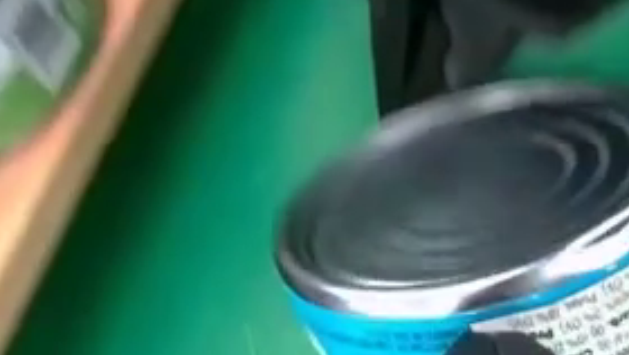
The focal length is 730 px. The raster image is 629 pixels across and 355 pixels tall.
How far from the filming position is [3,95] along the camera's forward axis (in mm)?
167

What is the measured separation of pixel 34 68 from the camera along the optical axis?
17.0 cm

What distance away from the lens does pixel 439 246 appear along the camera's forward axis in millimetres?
121

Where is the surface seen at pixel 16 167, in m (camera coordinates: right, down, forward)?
(-0.070, -0.002, 0.187)

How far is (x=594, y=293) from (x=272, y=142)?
127 mm

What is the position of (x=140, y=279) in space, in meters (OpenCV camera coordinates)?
(-0.049, 0.030, 0.216)

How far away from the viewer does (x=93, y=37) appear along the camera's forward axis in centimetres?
18.5

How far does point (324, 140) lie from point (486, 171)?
85mm

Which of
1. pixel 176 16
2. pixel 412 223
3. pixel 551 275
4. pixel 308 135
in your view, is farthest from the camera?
pixel 176 16

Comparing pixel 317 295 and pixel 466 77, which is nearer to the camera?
pixel 317 295

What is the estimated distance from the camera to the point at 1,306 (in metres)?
0.176

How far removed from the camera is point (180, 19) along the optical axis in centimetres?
24.9

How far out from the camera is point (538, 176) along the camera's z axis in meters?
0.126

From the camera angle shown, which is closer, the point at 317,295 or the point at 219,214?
the point at 317,295

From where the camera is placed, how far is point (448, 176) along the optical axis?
5.43 inches

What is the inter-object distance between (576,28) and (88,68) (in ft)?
0.377

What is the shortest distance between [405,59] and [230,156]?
7.2 cm

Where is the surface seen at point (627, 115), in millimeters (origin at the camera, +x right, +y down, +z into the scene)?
(57, -12, 128)

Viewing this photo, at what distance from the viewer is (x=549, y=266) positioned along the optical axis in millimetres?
107

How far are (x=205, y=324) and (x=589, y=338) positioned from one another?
0.392 ft

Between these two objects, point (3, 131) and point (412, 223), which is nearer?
point (412, 223)

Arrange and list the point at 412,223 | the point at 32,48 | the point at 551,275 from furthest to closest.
the point at 32,48 → the point at 412,223 → the point at 551,275

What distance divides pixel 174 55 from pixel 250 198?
0.197ft
